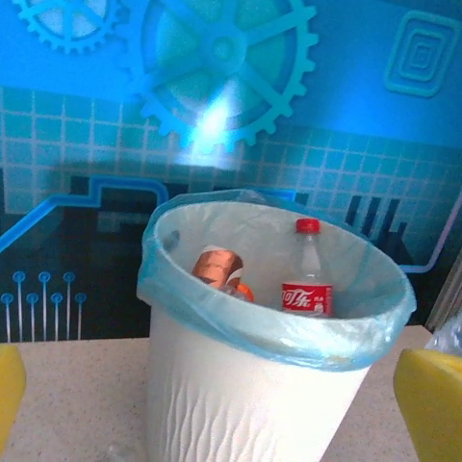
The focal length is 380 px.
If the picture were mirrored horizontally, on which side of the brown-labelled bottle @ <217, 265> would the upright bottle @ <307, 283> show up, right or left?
left

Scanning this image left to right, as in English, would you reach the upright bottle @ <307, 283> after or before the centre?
after

